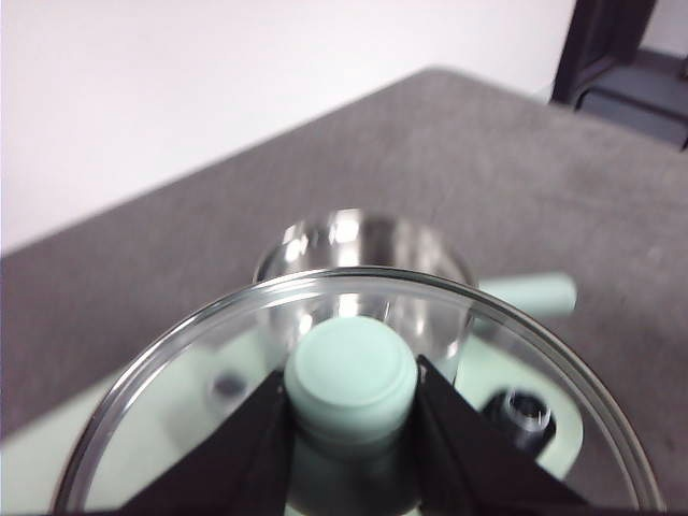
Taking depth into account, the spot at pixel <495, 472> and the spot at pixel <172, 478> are 4.8cm apart.
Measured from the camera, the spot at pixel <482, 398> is 37.4cm away.
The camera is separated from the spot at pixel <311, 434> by 10.6cm.
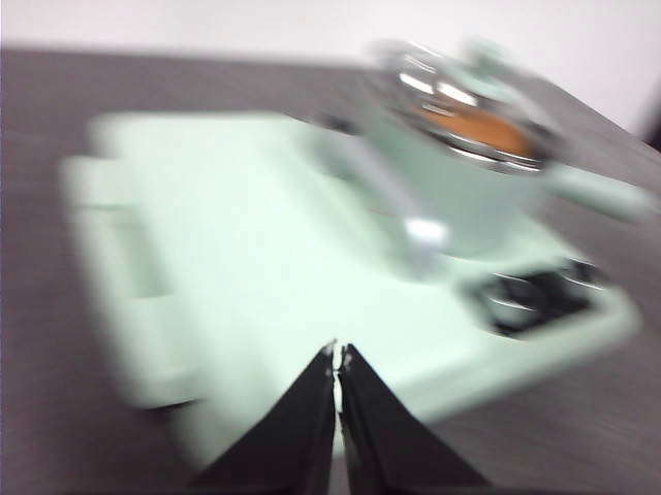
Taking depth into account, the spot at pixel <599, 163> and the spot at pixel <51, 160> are 72.3cm apart.
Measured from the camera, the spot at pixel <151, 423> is 27.0cm away.
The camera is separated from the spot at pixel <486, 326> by 31.5cm.
